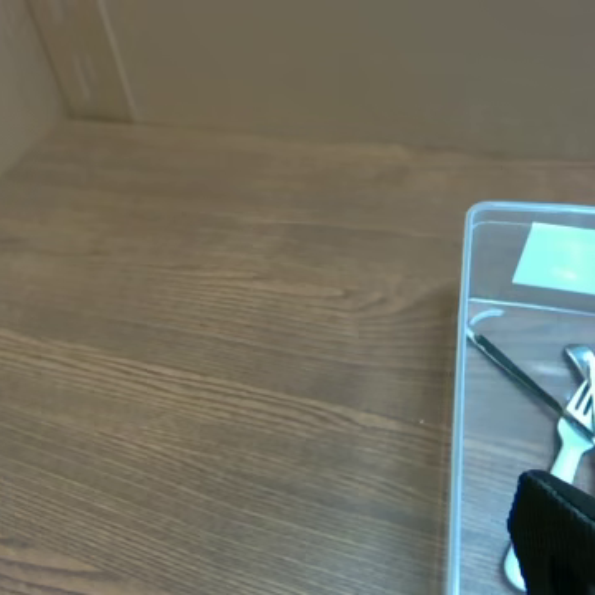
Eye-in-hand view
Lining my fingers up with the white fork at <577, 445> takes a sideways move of twenty-two centimetres right.
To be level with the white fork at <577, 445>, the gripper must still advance twenty-two centimetres.
